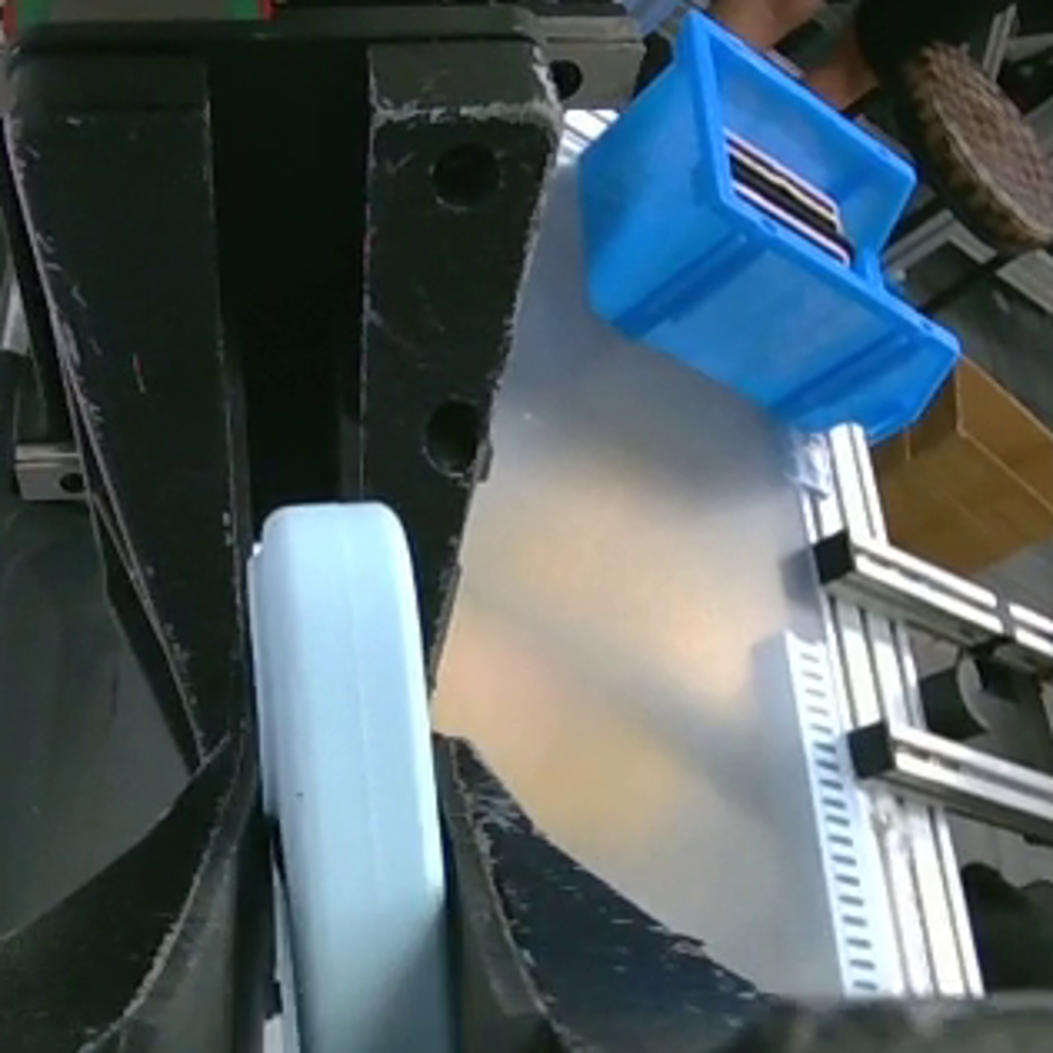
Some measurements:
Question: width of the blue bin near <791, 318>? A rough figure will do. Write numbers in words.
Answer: Twenty-five centimetres

